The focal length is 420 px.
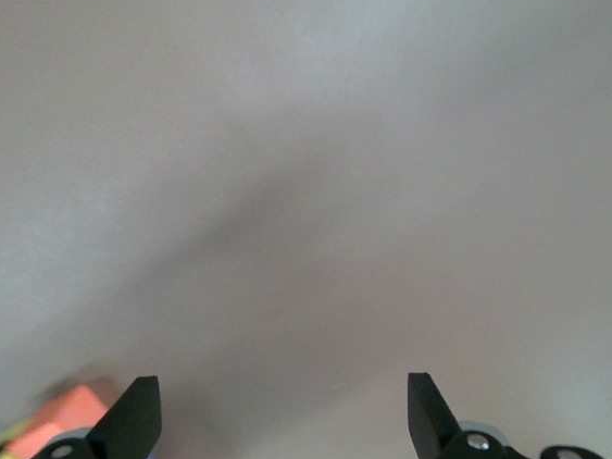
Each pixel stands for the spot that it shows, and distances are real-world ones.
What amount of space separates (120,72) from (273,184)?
16.7cm

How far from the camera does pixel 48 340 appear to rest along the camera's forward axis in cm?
45.2

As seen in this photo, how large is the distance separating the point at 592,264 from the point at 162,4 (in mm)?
483

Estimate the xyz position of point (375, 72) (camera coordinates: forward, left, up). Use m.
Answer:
(0.372, -0.062, 0.140)

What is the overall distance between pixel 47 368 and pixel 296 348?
0.901 ft

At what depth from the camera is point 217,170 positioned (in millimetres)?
398

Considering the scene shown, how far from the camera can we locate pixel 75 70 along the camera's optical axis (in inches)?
14.58

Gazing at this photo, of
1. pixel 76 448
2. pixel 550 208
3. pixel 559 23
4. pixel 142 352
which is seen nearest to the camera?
pixel 76 448

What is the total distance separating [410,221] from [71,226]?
13.13 inches

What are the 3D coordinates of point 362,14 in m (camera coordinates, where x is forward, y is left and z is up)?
(0.357, -0.048, 0.184)

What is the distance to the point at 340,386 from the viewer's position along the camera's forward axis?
0.47 meters

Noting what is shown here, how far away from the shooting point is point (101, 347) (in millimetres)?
455

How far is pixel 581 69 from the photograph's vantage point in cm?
37.0

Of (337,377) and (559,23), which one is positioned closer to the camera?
(559,23)

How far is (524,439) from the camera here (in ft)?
1.63

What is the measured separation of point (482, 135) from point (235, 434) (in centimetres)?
42.3

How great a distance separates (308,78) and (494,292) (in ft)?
0.94

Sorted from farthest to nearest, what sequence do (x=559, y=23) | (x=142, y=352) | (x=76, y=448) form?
1. (x=142, y=352)
2. (x=559, y=23)
3. (x=76, y=448)

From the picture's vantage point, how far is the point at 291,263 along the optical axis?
427mm

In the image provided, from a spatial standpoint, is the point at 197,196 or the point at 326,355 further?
the point at 326,355

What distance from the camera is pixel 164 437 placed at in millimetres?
493

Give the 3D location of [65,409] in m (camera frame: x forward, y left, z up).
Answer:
(0.439, 0.250, -0.188)

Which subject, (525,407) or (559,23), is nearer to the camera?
(559,23)
